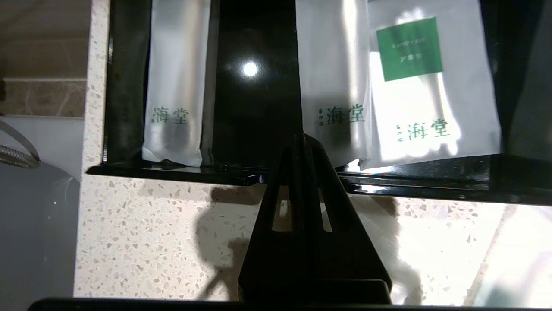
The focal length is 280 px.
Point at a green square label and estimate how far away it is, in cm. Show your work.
Pixel: (407, 40)
Endpoints: (405, 23), (415, 75)
Size in pixels = sqrt((415 - 405)^2 + (75 - 23)^2) = 53 px
Actual size ≈ 2.8 cm
Distance from the camera = focal length * actual size / size in pixels = 280 * 2.8 / 53 = 14.8 cm
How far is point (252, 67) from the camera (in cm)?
17.3
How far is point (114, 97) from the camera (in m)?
0.15
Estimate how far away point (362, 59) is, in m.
0.14
